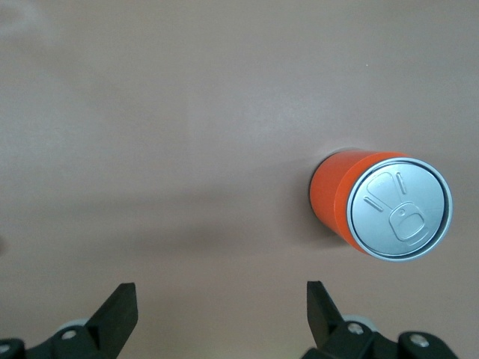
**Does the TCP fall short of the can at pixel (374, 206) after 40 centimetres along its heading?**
no

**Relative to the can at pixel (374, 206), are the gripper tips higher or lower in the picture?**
Lower.

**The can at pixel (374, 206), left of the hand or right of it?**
Right.

